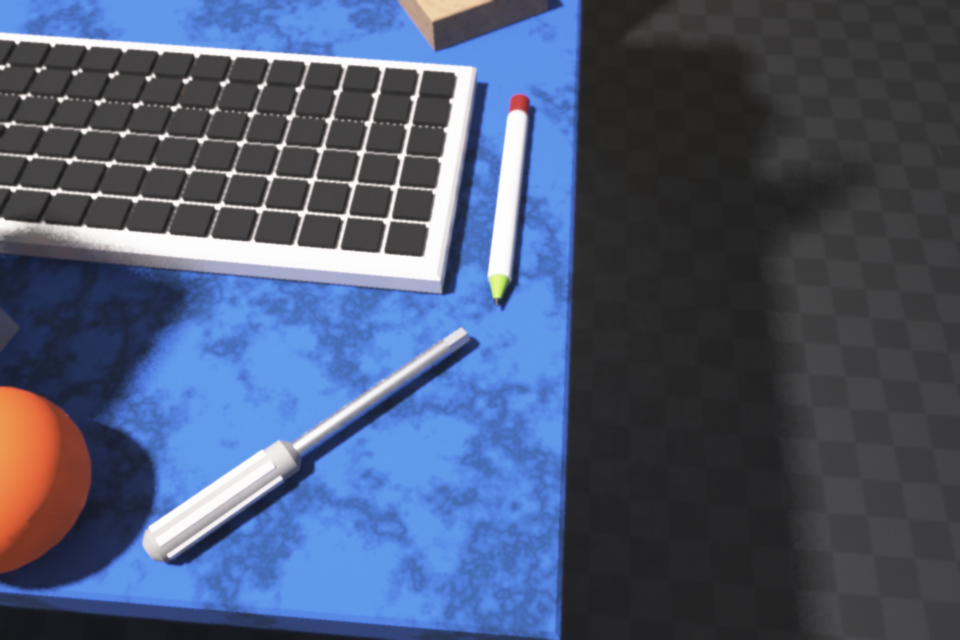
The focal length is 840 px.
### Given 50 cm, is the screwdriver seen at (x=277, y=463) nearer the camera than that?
yes

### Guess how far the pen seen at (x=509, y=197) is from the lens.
38.1 cm

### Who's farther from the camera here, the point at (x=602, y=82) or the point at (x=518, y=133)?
the point at (x=602, y=82)

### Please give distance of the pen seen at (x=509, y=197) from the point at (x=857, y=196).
94.7 cm

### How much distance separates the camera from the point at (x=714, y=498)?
94.4 cm

